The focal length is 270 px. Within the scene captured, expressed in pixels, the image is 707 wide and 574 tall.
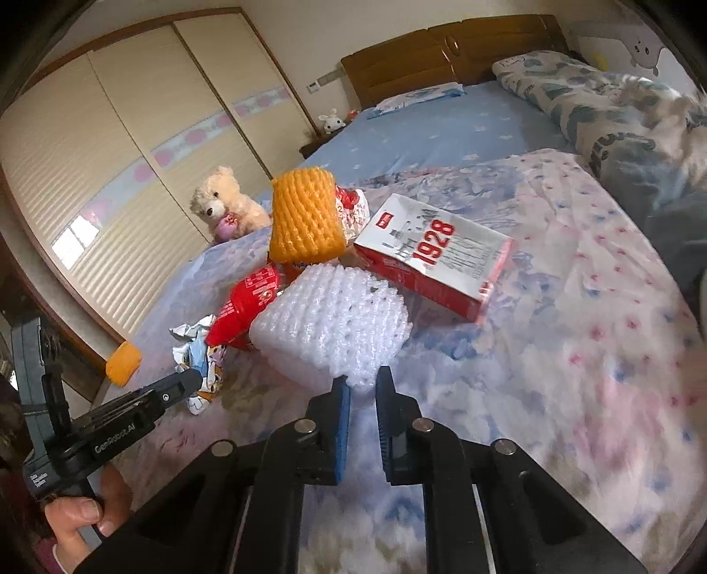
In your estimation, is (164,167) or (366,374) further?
(164,167)

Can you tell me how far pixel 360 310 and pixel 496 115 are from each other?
3.251 feet

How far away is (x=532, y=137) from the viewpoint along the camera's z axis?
0.477m

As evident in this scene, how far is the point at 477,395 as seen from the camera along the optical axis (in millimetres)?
120

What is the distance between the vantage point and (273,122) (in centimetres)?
177.9

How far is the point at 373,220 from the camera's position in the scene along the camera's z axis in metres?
0.164

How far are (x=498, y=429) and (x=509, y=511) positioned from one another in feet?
0.227

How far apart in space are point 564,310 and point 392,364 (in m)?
0.107

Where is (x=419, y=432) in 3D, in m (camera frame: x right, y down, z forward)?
(0.017, 0.038, 0.072)

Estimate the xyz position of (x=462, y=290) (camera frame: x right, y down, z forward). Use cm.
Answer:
(5.2, -0.6, 13.1)

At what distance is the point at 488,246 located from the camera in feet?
0.447

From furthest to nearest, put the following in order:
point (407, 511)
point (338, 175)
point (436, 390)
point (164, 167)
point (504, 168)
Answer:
point (164, 167)
point (338, 175)
point (504, 168)
point (436, 390)
point (407, 511)

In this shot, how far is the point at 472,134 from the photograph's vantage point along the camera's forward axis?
61.5 cm

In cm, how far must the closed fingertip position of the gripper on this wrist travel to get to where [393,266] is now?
6.6

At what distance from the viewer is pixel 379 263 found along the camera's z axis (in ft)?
0.539

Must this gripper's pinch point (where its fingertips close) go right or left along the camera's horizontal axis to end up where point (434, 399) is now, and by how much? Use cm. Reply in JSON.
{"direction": "right", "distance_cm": 3.7}

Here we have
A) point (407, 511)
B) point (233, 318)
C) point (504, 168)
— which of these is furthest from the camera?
point (504, 168)

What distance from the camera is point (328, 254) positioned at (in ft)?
0.641

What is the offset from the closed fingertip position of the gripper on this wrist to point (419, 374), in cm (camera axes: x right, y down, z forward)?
(3.2, 0.3, 1.4)

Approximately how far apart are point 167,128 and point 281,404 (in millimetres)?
1802

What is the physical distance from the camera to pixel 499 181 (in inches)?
9.46

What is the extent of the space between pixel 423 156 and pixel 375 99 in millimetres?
1667

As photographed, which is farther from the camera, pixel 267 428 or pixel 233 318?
pixel 233 318

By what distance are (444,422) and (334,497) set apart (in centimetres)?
6.8

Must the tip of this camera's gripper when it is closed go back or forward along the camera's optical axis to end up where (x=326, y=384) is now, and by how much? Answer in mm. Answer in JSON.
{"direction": "back", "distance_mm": 21}

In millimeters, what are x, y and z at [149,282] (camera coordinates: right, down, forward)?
(-1101, -105, 1111)

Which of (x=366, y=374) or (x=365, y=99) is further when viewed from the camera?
(x=365, y=99)
